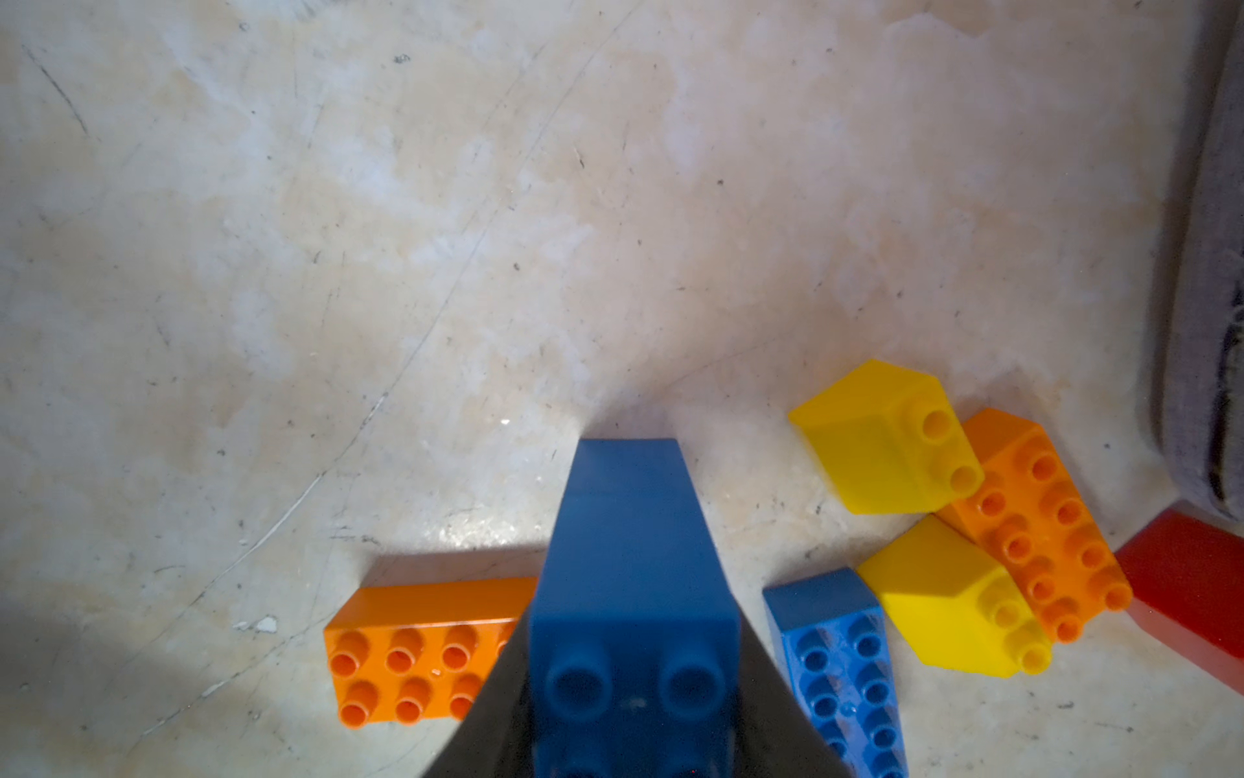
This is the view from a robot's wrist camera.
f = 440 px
Which way should the camera turn, right or left, for the yellow brick seen at (883, 433) to still be visible after whatever is at the centre of the current view has left the frame?
Answer: Right.
If this photo were flipped left to right, would the yellow brick seen at (883, 433) appear to the left or right of the long blue brick seen at (632, 611)?
Answer: Left.
Sweeping your eyes across this photo in one direction, from which side, left or right, should you start so that the orange brick seen at (412, 641) is seen before the long blue brick seen at (632, 611)?
Answer: Left.
Which is nearer to bumping into the top border of the picture: the yellow brick seen at (883, 433) or the orange brick seen at (412, 641)?
Answer: The yellow brick.
Counting pixel columns from the left edge, does the orange brick seen at (412, 641) come after the middle column?
Answer: No.
Using top-left origin pixel coordinates, which of the orange brick seen at (412, 641) or the yellow brick seen at (883, 433) has the maximum vertical coordinate?
Answer: The orange brick.
